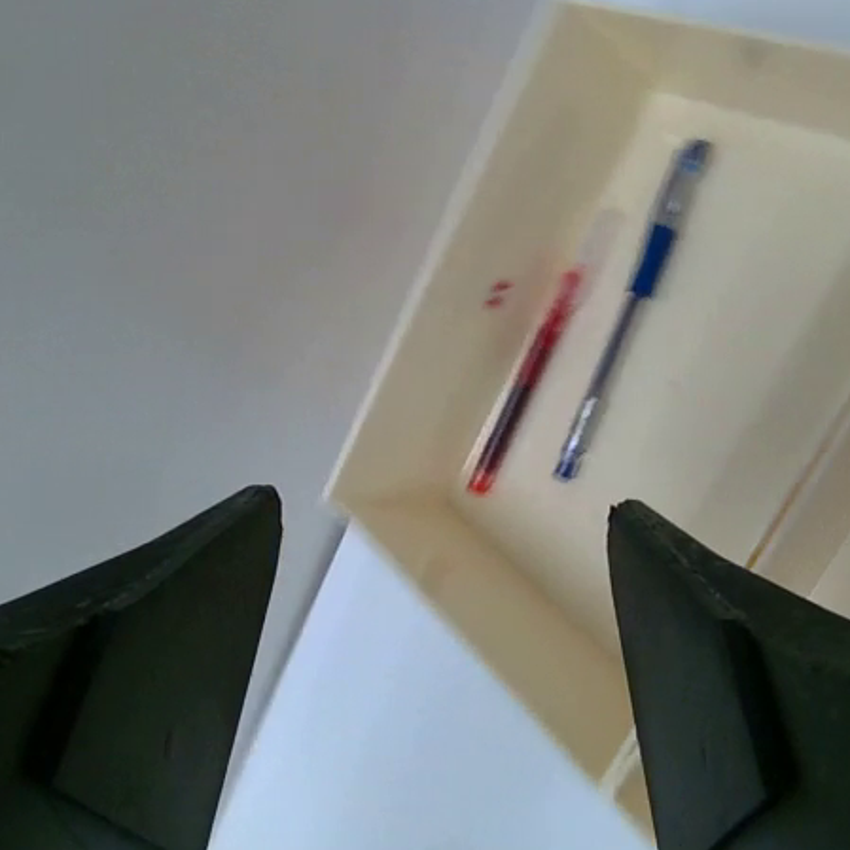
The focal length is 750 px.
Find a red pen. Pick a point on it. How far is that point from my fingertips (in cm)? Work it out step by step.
Where the fingertips would meet: pixel (439, 512), depth: about 14.9 cm
Red pen: pixel (542, 345), depth: about 35.0 cm
Forward = object depth - fingertip depth = 35.0 - 14.9 = 20.1 cm
Right of the fingertips: about 4.0 cm
Down from the fingertips: about -5.6 cm
Distance = sqrt(forward^2 + right^2 + down^2) = sqrt(20.1^2 + 4.0^2 + (-5.6)^2) = 21.2 cm
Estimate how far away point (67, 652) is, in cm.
7.5
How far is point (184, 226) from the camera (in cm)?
28.1
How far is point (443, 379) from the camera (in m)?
0.34
